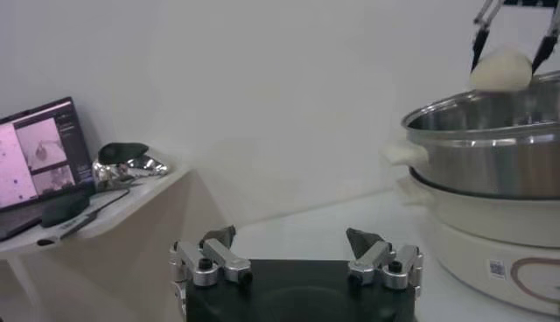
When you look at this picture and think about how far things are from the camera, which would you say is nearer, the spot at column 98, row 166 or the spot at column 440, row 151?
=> The spot at column 440, row 151 is closest.
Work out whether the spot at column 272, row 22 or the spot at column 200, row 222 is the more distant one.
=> My answer is the spot at column 200, row 222.
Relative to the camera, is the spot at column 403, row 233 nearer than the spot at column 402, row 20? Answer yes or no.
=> yes
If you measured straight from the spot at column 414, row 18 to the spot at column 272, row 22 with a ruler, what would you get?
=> I get 326 mm.
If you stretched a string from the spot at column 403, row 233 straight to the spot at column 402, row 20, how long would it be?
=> I'd say 475 mm.
